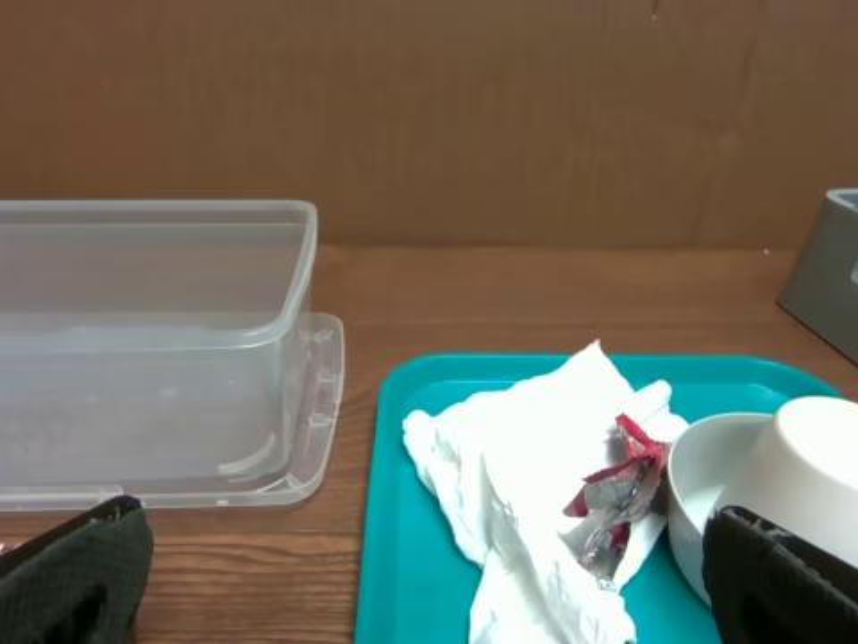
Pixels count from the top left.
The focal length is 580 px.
L/R of the tub at x=81, y=340 w.r.t. gripper	left
the teal tray at x=410, y=537 lateral side	left
up-down alignment to the teal tray at x=410, y=537, tool frame (mm; count up as positive)	-149
